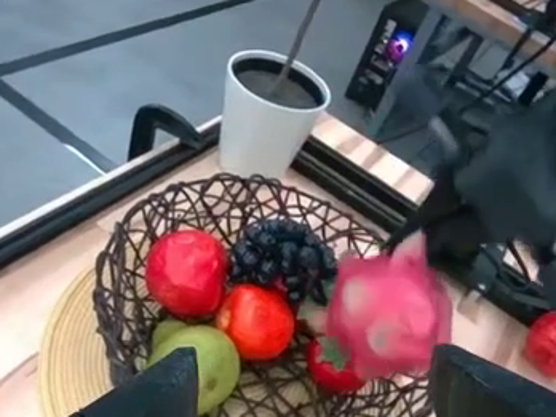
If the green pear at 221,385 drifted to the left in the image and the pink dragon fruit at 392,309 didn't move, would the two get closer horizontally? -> no
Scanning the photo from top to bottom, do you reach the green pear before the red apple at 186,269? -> no
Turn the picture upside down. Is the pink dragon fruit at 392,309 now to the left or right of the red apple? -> left
